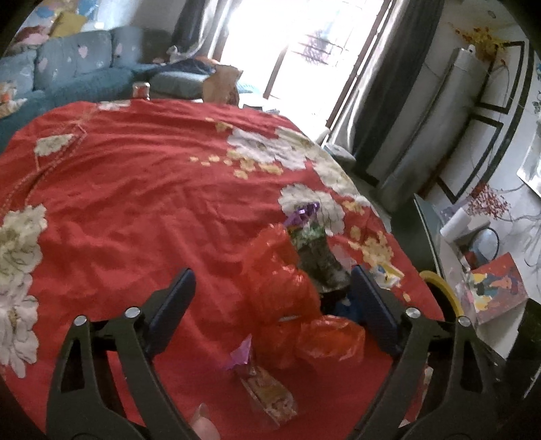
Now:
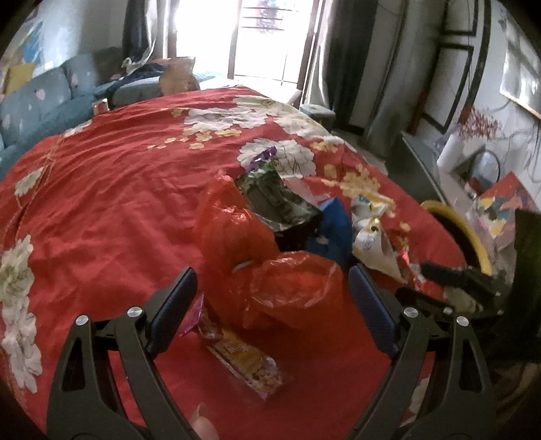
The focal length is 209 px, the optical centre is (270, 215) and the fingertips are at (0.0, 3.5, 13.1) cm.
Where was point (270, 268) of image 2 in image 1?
[317, 327]
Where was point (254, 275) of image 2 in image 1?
[302, 329]
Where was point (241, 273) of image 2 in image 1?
[289, 325]
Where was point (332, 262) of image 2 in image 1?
[361, 328]
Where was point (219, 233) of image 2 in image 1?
[278, 288]
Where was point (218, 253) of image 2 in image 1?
[272, 304]
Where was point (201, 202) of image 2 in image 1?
[256, 248]
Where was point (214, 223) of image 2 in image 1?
[274, 277]
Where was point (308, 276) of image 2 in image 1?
[344, 337]
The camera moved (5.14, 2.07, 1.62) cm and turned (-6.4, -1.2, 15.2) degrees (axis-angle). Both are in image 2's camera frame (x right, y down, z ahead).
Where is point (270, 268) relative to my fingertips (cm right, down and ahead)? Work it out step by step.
In image 1: (317, 327)
Lens distortion: too large to triangulate
Depth ≈ 11.7 cm
Right of the camera = (x - centre x) * depth / focal length = (270 - 270) * 11.7 / 209 = 0.0 cm
Down from the camera = (y - centre y) * depth / focal length = (268 - 215) * 11.7 / 209 = 3.0 cm
Offset = (right, down, depth) - fingertips = (0.0, 3.0, 11.7) - (0.0, 3.5, 13.1) = (0.0, -0.5, -1.4) cm
Is that point where the fingertips would close? yes
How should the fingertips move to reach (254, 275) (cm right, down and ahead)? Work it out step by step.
In image 1: (302, 329)
Lens distortion: too large to triangulate
Depth ≈ 11.8 cm
Right of the camera = (x - centre x) * depth / focal length = (254 - 270) * 11.8 / 209 = -0.9 cm
Down from the camera = (y - centre y) * depth / focal length = (275 - 215) * 11.8 / 209 = 3.4 cm
Offset = (right, down, depth) - fingertips = (-0.9, 3.4, 11.8) - (0.0, 3.5, 13.1) = (-0.9, -0.1, -1.3) cm
Is that point where the fingertips would close? yes
